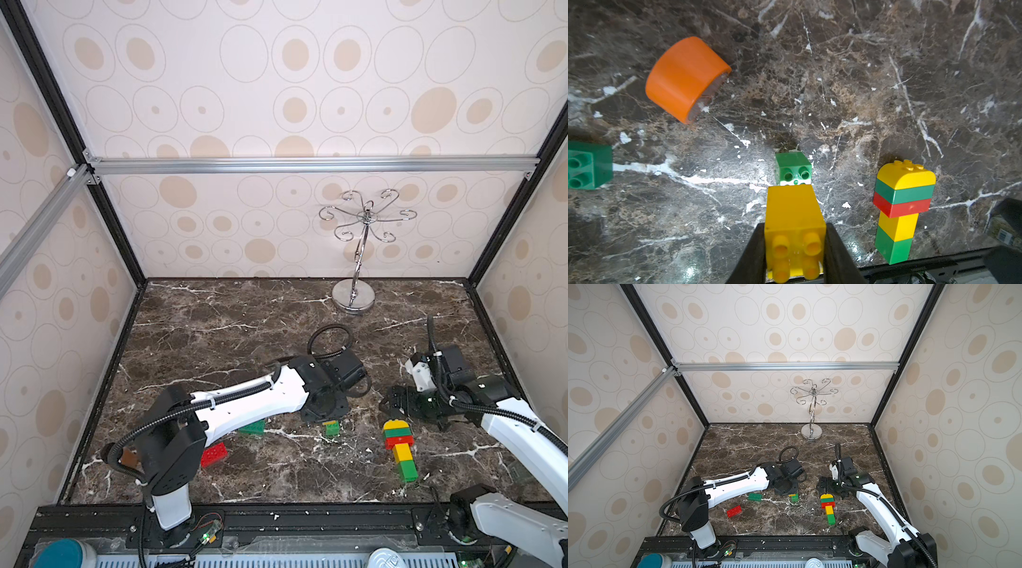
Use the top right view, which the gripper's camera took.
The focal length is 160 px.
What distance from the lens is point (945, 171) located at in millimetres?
250

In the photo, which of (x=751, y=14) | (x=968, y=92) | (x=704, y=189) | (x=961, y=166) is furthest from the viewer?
(x=961, y=166)

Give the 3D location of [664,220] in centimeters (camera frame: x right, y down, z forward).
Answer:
(-14.0, 7.9, 17.2)

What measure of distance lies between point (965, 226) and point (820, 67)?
39.5 centimetres

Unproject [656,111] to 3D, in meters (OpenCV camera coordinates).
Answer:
(-0.125, -0.027, 0.145)

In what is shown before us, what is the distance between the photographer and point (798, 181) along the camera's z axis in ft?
0.493

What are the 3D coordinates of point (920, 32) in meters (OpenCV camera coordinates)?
(0.148, -0.120, 0.184)

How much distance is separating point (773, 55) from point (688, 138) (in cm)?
11.3

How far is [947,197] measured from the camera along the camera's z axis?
268 mm

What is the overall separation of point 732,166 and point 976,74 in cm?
34.0

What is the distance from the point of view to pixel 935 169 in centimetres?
24.4

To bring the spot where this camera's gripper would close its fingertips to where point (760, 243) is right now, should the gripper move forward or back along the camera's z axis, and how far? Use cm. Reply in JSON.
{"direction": "back", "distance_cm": 2.0}

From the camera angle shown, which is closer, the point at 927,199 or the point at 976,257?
the point at 927,199

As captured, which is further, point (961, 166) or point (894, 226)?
point (961, 166)

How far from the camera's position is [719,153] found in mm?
167

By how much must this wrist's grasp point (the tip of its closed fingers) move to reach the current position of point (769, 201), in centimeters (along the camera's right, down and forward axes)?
(-1.4, -1.6, 0.3)

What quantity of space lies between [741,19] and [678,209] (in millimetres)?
191

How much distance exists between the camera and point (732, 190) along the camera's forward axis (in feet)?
0.592

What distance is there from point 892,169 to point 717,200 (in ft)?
0.717

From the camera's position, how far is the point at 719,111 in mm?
157

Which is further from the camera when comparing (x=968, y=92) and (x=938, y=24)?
(x=968, y=92)

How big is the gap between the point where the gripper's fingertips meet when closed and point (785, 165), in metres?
0.062

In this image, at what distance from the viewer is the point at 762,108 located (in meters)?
0.166

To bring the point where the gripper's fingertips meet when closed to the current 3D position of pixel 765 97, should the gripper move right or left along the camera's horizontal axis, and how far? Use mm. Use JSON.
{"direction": "left", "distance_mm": 28}

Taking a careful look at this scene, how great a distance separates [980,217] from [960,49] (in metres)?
0.307

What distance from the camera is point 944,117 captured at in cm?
22.3

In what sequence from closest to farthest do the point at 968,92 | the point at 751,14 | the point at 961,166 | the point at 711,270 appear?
1. the point at 751,14
2. the point at 711,270
3. the point at 968,92
4. the point at 961,166
